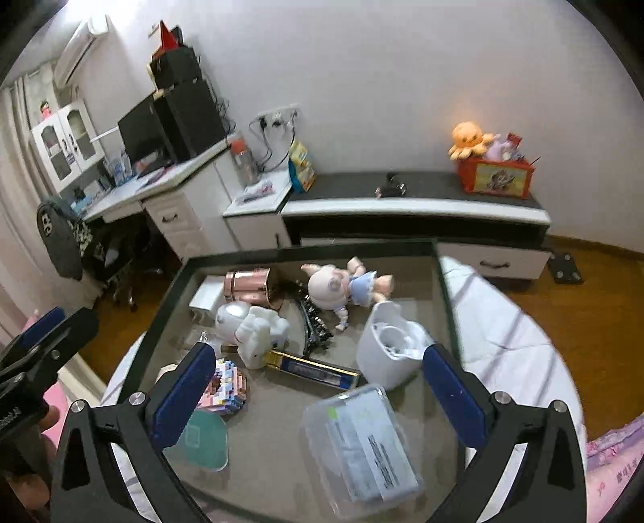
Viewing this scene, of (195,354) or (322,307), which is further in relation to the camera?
(322,307)

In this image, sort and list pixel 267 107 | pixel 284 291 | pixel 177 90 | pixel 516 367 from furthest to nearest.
pixel 267 107 > pixel 177 90 > pixel 284 291 > pixel 516 367

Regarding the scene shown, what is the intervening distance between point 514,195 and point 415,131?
1.775 ft

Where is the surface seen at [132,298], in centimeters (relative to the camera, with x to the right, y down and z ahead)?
(-136.5, 16.7, 145.9)

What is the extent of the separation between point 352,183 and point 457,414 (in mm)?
1129

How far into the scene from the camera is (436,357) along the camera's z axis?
9.5 centimetres

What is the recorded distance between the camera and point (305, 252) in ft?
0.806

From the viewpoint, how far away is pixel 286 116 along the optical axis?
103.4 cm

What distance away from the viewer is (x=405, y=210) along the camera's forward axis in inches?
34.12

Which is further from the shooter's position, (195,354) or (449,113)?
(449,113)

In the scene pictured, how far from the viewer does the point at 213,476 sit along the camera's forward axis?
14.7cm

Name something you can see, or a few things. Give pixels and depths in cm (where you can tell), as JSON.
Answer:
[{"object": "gold-edged bar", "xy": [313, 367], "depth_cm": 18.6}, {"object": "dark shallow tray", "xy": [313, 251], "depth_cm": 24.3}, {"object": "teal capsule", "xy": [202, 441], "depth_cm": 14.3}, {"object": "rose-gold can", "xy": [247, 286], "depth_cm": 24.1}, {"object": "clear box", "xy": [358, 442]}, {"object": "pig doll", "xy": [341, 286], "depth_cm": 21.5}]

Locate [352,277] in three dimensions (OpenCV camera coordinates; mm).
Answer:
(31, 1, 218)

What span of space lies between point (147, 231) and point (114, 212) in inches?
18.97

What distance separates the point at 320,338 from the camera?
8.62 inches

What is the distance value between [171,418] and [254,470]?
0.139 meters

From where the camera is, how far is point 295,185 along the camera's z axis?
3.666ft

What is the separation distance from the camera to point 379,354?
0.160m
